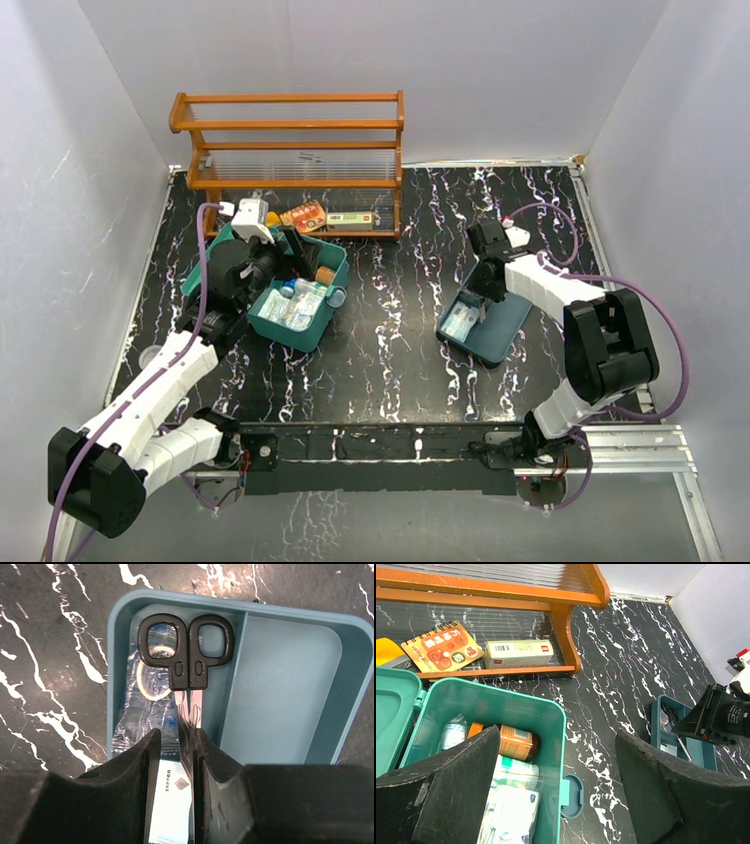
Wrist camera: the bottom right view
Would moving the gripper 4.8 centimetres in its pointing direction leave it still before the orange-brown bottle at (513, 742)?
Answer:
yes
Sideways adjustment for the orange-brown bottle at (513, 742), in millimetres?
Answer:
62 millimetres to the left
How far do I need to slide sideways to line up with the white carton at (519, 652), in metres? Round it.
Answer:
0.07 metres to the left
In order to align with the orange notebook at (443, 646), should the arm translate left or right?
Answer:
left
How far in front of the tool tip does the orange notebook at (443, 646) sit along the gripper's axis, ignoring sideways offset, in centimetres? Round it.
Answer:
roughly 24 centimetres
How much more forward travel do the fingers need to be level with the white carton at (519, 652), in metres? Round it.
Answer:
roughly 0.23 metres
